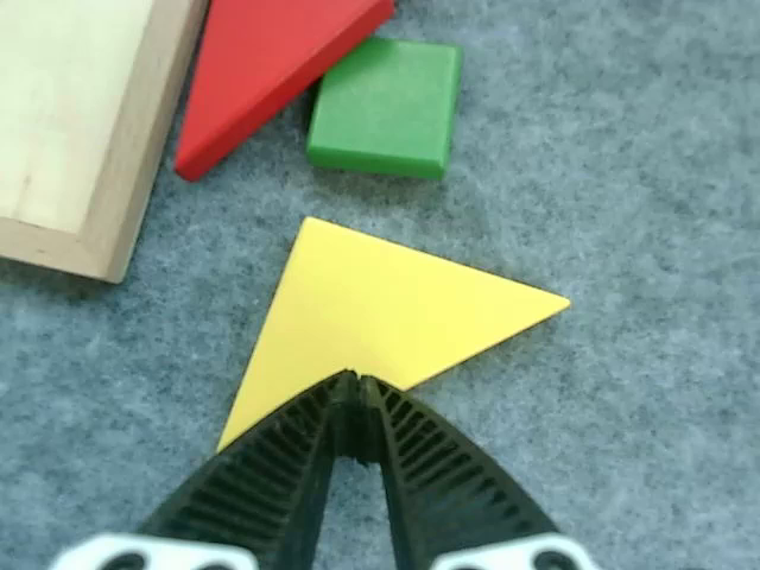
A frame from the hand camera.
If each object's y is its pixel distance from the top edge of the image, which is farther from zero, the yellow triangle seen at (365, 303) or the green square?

the yellow triangle

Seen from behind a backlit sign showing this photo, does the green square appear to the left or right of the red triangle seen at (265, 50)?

left

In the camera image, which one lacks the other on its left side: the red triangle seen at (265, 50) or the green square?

the red triangle

